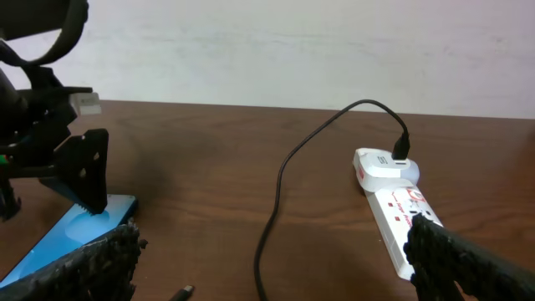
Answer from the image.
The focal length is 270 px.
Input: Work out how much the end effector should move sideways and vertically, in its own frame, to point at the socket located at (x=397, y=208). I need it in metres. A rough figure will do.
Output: 0.15 metres right and 0.12 metres down
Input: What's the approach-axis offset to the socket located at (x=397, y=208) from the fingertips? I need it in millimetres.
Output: 181 millimetres
